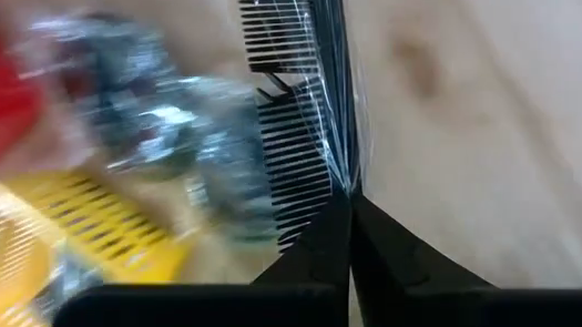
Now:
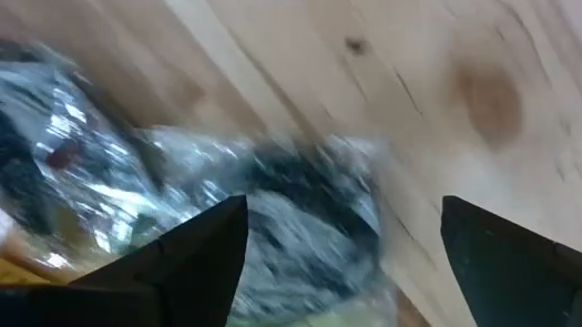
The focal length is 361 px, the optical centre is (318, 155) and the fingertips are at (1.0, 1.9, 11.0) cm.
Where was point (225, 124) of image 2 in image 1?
[237, 76]
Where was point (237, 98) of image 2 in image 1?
[248, 57]
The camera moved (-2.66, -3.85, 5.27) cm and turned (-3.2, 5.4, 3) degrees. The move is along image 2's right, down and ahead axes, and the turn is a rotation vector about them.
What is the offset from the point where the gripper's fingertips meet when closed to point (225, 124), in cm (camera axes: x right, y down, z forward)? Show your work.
Same point in image 1: (237, 76)
Lens distortion: small
Corrected for the turn = (237, 76) rotated by (3.2, -5.4, -3) degrees = (194, 58)
Disparity in y = 58 - 124 = -66 px
Pixels from centre = 58 - 155 = -97 px
Depth = (focal length * move down - pixels from centre * move ahead) / disparity = (361 * (-3.85) - (-97) * 5.27) / (-66) = (-1389.85 - (-511.19)) / (-66) = -878.66 / (-66) = 13.3 cm
Right of the camera = (x - centre x) * depth / focal length = (225 - 318) * 13.3 / 361 = -3.4 cm
Down from the camera = (y - centre y) * depth / focal length = (124 - 155) * 13.3 / 361 = -1.1 cm
Offset = (right, down, depth) - fingertips = (-3.4, -1.1, 13.3) - (1.0, 1.9, 11.0) = (-4.4, -3.0, 2.3) cm
Is that point where the fingertips would close? no
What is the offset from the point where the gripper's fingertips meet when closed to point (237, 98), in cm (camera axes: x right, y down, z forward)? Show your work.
Same point in image 1: (248, 57)
Lens distortion: small
Corrected for the turn = (248, 57) rotated by (3.2, -5.4, -3) degrees = (205, 37)
Disparity in y = 37 - 98 = -61 px
Pixels from centre = 37 - 155 = -118 px
Depth = (focal length * move down - pixels from centre * move ahead) / disparity = (361 * (-3.85) - (-118) * 5.27) / (-61) = (-1389.85 - (-621.86)) / (-61) = -767.99 / (-61) = 12.6 cm
Right of the camera = (x - centre x) * depth / focal length = (237 - 318) * 12.6 / 361 = -2.8 cm
Down from the camera = (y - centre y) * depth / focal length = (98 - 155) * 12.6 / 361 = -2.0 cm
Offset = (right, down, depth) - fingertips = (-2.8, -2.0, 12.6) - (1.0, 1.9, 11.0) = (-3.8, -3.9, 1.6) cm
Is that point where the fingertips would close? no
